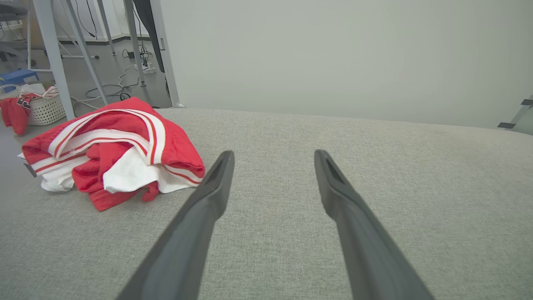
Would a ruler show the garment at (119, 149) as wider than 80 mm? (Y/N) Y
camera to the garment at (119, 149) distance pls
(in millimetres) 233
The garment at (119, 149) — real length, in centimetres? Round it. 19
